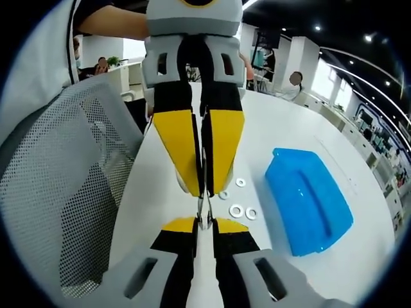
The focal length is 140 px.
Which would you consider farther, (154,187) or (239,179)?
(239,179)

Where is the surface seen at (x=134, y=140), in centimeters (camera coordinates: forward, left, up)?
(24.4, 14.5, 3.4)

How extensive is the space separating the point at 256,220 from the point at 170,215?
0.370 ft

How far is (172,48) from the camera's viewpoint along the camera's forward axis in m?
0.075

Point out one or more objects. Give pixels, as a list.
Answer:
- tweezers [202, 208]
- mesh chair [78, 167]

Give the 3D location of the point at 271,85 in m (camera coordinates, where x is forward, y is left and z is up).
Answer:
(2.219, -1.278, 1.435)

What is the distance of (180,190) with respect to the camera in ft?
0.598

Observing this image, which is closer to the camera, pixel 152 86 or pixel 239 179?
pixel 152 86

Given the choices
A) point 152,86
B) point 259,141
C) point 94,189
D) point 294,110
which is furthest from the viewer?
point 294,110

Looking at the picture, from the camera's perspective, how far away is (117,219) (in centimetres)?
13.1

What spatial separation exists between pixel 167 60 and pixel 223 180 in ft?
0.284

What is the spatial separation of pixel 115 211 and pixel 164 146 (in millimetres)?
150

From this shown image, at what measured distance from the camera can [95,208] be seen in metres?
0.140

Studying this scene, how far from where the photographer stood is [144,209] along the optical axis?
0.152 m

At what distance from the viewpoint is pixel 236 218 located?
161mm

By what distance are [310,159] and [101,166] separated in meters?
0.388

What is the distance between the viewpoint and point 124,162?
228 mm

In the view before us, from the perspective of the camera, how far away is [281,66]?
3140 mm
